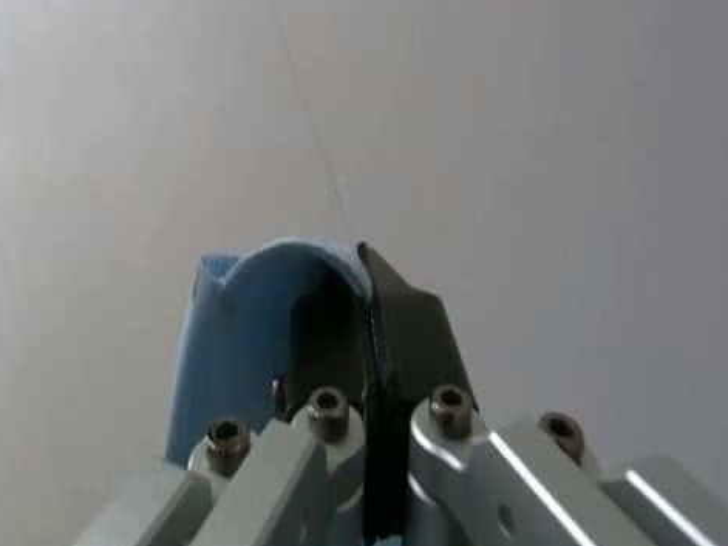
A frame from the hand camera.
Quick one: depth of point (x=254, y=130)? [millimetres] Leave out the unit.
716
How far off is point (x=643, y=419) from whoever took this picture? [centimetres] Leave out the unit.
50.0
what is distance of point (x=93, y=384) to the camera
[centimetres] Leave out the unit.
111.1
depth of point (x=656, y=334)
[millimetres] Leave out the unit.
483
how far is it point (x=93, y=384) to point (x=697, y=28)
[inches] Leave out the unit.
46.5
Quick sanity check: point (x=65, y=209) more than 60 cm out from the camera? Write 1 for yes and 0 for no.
1
